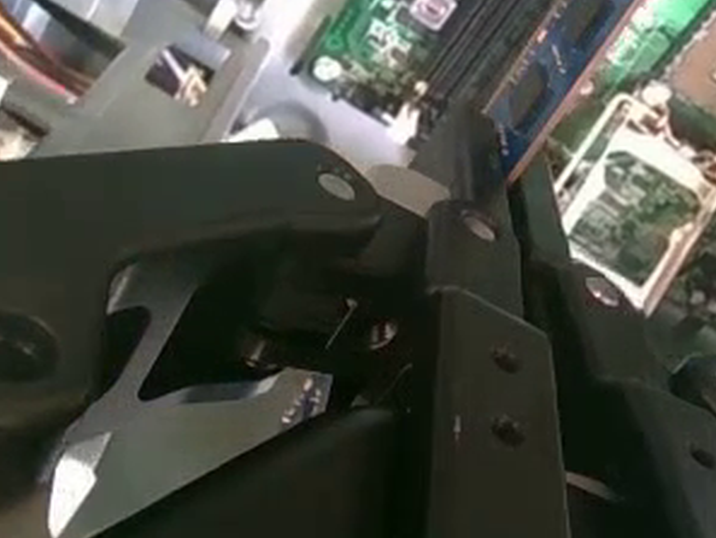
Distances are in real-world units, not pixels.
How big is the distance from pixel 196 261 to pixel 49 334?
0.021m

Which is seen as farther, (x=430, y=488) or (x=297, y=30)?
(x=297, y=30)

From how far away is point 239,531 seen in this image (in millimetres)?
72

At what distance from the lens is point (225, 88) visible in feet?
0.924

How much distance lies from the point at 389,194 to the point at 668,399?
4.6 cm

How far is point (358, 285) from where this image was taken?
0.369 ft

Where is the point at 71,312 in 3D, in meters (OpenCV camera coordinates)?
(-0.022, 0.003, 0.078)

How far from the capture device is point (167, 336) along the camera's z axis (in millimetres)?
100

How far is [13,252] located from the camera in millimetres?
80

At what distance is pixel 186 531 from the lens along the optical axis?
0.231 feet

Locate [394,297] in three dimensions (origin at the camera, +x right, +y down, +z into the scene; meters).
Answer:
(0.004, 0.003, 0.112)

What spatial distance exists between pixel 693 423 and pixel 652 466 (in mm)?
11

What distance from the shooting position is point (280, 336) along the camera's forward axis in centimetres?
11.2

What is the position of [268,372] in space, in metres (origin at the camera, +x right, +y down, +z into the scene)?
(-0.010, 0.012, 0.112)

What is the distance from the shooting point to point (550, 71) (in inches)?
5.76

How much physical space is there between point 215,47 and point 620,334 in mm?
217

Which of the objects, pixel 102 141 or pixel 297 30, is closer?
pixel 102 141

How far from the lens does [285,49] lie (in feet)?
1.042

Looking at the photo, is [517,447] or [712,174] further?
[712,174]

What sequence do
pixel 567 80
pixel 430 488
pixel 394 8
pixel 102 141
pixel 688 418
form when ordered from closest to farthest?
pixel 430 488 → pixel 688 418 → pixel 567 80 → pixel 102 141 → pixel 394 8

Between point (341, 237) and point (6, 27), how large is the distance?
23.2 cm

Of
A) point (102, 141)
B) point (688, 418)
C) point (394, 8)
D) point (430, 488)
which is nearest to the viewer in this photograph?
point (430, 488)
